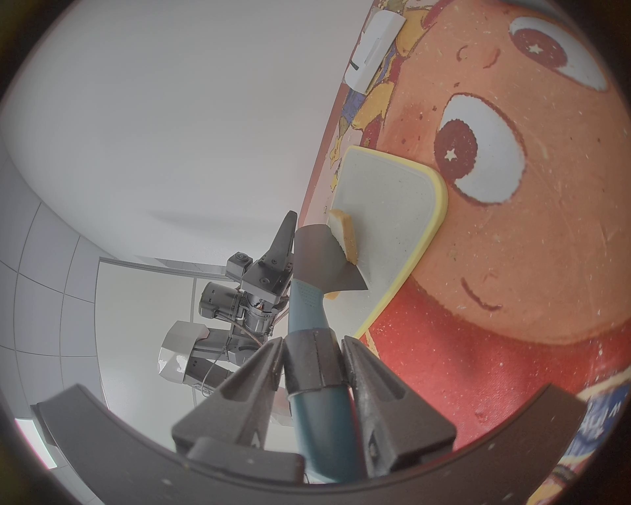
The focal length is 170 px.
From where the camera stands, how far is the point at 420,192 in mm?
94

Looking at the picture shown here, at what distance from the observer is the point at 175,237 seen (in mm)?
948

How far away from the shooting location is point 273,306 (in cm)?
23.5

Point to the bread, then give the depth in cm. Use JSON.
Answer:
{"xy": [345, 234], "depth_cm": 16.5}

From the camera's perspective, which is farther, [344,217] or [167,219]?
[167,219]

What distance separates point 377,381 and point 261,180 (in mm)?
638

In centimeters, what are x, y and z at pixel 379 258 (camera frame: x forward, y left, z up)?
(13.7, -5.3, -0.4)

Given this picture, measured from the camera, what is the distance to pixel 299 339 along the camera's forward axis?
0.245 feet

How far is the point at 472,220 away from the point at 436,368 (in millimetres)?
80

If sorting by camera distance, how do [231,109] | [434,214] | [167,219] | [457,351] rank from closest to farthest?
1. [457,351]
2. [434,214]
3. [231,109]
4. [167,219]

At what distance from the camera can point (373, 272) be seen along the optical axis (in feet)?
0.47

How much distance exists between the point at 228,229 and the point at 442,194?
0.98 meters

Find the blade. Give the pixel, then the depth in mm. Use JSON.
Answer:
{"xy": [322, 257], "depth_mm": 156}

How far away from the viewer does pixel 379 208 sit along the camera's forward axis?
14.1cm

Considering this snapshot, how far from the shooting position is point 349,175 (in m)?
0.21

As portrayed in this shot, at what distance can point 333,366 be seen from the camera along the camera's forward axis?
64 millimetres

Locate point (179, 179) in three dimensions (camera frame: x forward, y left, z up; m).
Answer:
(0.517, 0.523, 0.286)

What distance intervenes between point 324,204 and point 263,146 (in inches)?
11.54

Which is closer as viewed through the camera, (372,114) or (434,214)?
(434,214)
